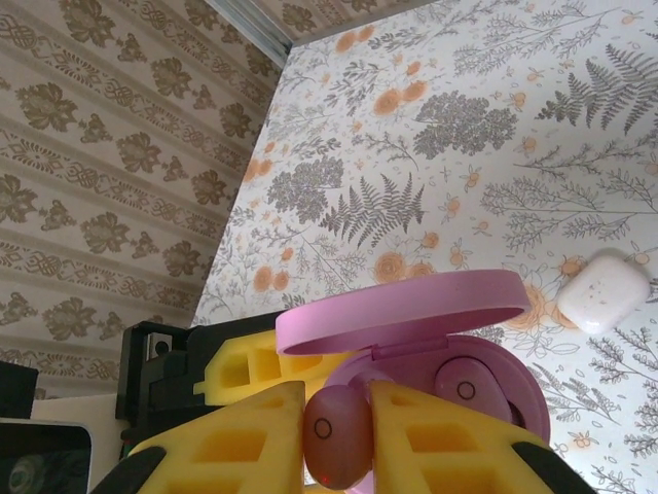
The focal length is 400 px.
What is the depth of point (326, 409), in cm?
8.0
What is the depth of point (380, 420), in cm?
7.1
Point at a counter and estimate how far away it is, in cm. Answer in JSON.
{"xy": [494, 154], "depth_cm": 42.1}
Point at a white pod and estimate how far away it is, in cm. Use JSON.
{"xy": [606, 293], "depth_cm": 30.1}
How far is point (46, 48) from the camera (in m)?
0.551
